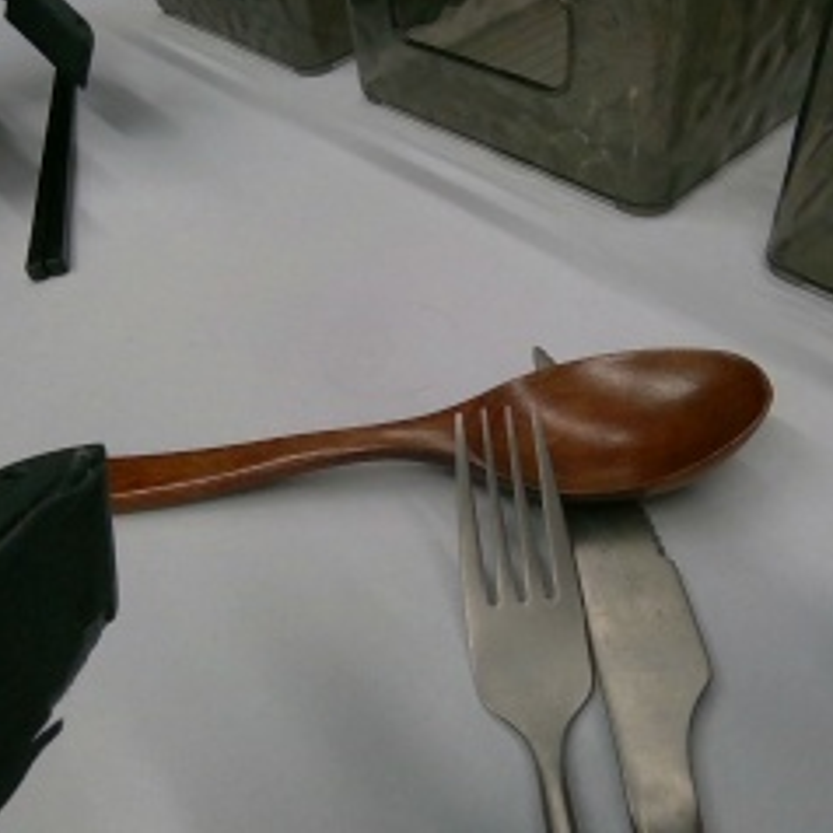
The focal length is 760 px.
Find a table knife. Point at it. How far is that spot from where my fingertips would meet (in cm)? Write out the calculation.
Where the fingertips would meet: at (458, 457), depth ≈ 11.2 cm
Table knife: at (638, 610), depth ≈ 15.2 cm
Forward = object depth - fingertip depth = 15.2 - 11.2 = 4.0 cm
Right of the fingertips ≈ 3.9 cm
Down from the fingertips ≈ 3.3 cm
Total distance = sqrt(forward^2 + right^2 + down^2) = sqrt(4.0^2 + 3.9^2 + 3.3^2) = 6.5 cm
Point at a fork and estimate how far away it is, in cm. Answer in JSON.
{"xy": [519, 582], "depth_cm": 16.2}
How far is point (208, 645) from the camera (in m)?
0.16
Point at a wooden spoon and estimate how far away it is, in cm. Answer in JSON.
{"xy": [649, 414], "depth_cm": 16.2}
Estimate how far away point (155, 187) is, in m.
0.30
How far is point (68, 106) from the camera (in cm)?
34.7
